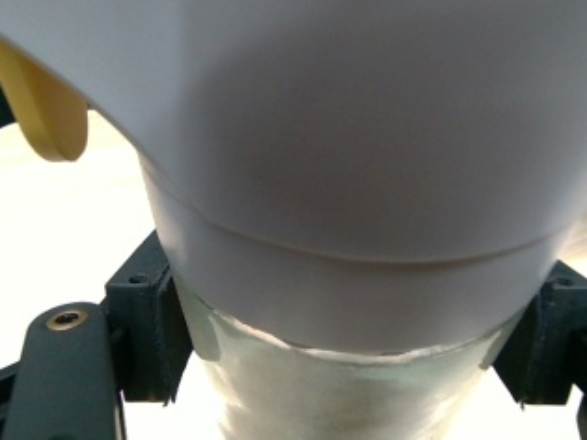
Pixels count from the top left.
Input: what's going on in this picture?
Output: a black two-jaw gripper is around a see-through container with a big pale top, seen very close up against a bright surface, with a yellow piece at the upper left.
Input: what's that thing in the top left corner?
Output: it's a rounded yellow piece, like a tab, pointing downward.
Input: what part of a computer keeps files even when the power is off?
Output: the storage drive, like an ssd
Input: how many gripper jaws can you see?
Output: there are two gripper jaws.
Input: Measured from the camera, is the white lid at pixel [347, 137] farther than the surface at [276, 366]?
Output: Nope
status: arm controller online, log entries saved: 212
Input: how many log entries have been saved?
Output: 212 log entries have been saved.
